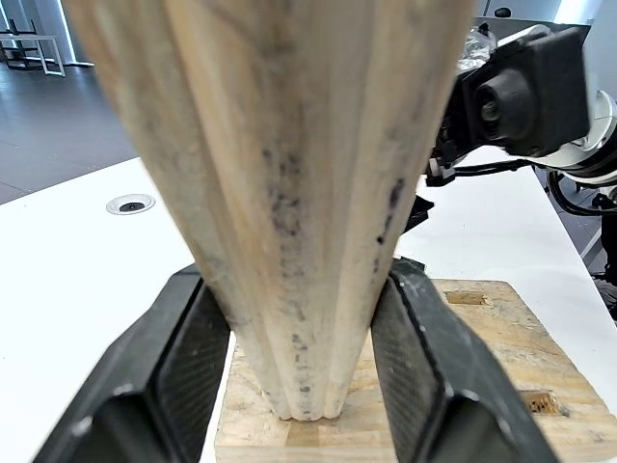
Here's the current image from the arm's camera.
What is the distance between the spot at (295, 334) and the spot at (227, 285), measured point to point, in centimetres? Answer: 2.4 cm
The spot at (268, 320) is how far from the camera, in centimetres? Answer: 7.8 cm
the depth at the spot at (202, 279), in centimetres? Answer: 6.9 cm
How far off is the spot at (202, 279) from the spot at (213, 303), in centimetres? Answer: 0.7 cm
